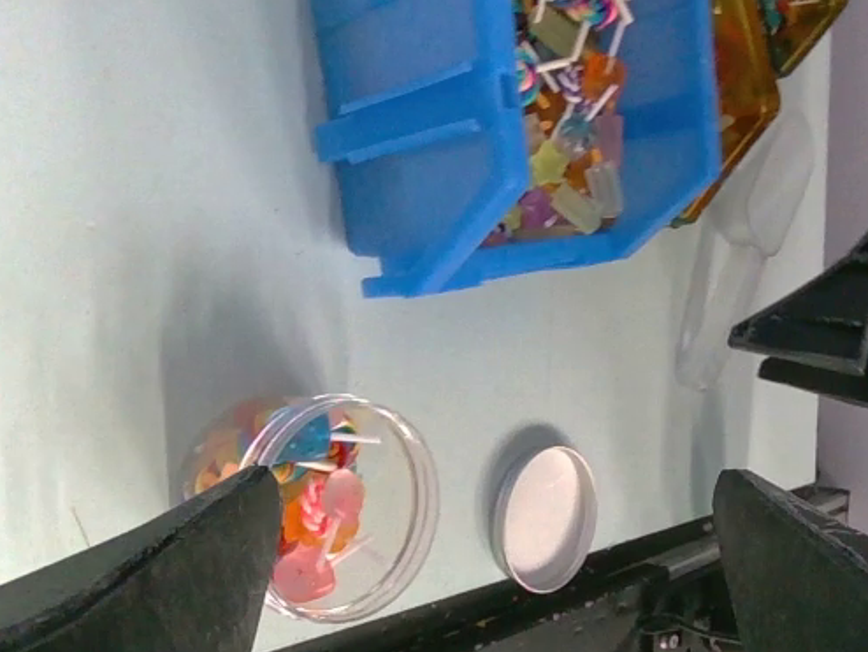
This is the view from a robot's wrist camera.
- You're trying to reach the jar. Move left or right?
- Left.
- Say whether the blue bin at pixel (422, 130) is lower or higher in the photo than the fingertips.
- Higher.
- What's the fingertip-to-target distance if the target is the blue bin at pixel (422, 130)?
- 16.7 centimetres.
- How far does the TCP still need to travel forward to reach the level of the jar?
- 7.7 centimetres.
